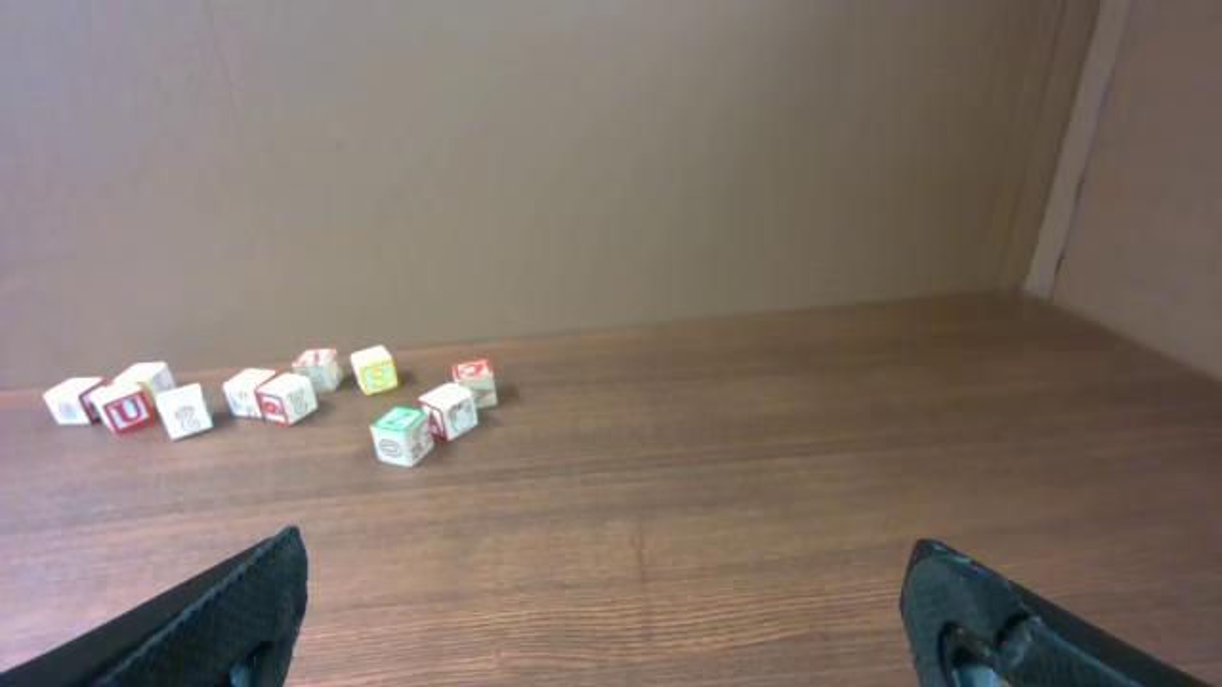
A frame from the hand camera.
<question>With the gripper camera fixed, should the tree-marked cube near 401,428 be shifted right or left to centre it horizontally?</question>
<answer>Right</answer>
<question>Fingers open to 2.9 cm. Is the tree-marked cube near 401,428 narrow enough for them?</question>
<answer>No</answer>
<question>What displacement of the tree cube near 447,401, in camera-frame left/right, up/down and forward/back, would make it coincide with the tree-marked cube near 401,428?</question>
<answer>Left: 2.4 cm, then down: 1.6 cm, then back: 3.1 cm</answer>
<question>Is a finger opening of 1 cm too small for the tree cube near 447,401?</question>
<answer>Yes</answer>
